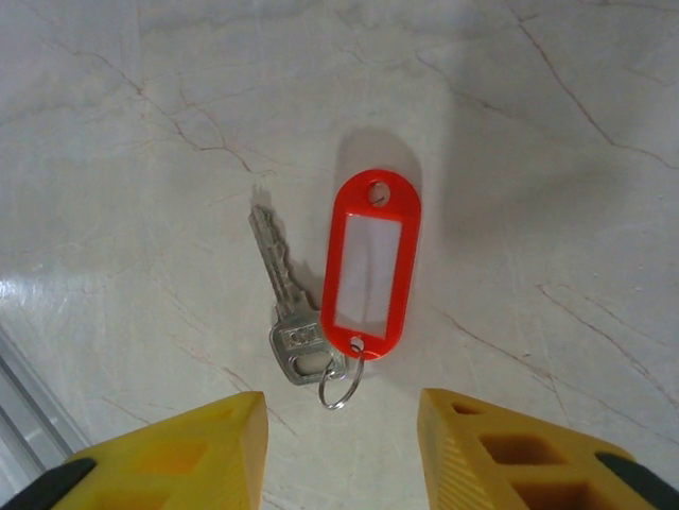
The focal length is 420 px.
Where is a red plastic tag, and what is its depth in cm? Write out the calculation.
Pixel: (376, 202)
Endpoints: (328, 258), (411, 269)
Size in the image = sqrt((411 - 328)**2 + (269 - 258)**2) = 84 px
Actual size ~ 2.2 cm
Depth = focal length * actual size / size in the image = 420 * 2.2 / 84 = 11.0 cm
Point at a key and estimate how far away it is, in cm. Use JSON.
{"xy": [295, 337], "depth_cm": 12.1}
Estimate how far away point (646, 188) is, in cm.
7.8
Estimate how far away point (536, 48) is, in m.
0.083
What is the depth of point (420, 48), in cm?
9.3
